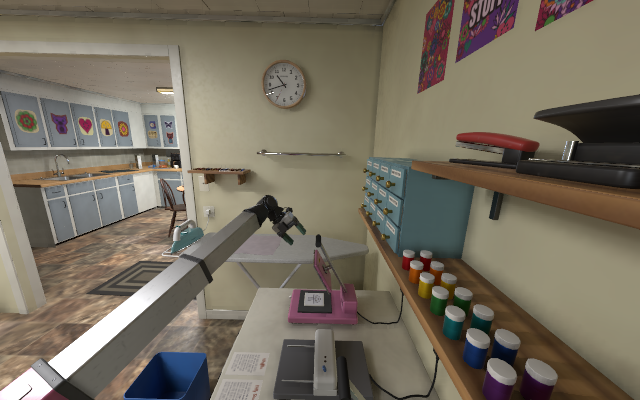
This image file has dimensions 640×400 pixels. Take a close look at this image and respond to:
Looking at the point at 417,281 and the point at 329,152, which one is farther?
the point at 329,152

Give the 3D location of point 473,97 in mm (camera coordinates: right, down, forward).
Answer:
(392, -262, 588)

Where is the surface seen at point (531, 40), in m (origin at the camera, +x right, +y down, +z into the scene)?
(0.393, -0.297, 0.428)

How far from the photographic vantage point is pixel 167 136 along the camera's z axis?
5.166 metres

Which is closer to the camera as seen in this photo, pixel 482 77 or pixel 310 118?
pixel 482 77

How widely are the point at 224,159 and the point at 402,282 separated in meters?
1.573

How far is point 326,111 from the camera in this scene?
162.7 centimetres

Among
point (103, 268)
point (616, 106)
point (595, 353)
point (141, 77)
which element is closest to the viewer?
point (616, 106)

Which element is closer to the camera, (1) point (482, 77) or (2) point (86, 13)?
(1) point (482, 77)

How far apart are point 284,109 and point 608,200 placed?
65.34 inches

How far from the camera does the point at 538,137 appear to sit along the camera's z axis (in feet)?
1.342

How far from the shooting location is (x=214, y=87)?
159.5 cm

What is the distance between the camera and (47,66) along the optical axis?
8.692 feet

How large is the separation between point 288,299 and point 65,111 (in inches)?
191.01

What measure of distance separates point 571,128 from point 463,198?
330 millimetres

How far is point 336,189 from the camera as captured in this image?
1756 millimetres

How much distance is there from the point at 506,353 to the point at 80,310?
3096 mm

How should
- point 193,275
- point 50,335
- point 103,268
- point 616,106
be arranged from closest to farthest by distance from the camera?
point 616,106
point 193,275
point 50,335
point 103,268

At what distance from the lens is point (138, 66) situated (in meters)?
2.563

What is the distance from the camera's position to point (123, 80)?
125.31 inches

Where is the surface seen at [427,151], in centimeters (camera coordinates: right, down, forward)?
(39.0, -17.6, 83.4)

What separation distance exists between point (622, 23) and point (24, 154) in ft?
18.347

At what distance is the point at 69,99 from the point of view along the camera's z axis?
362.1 centimetres
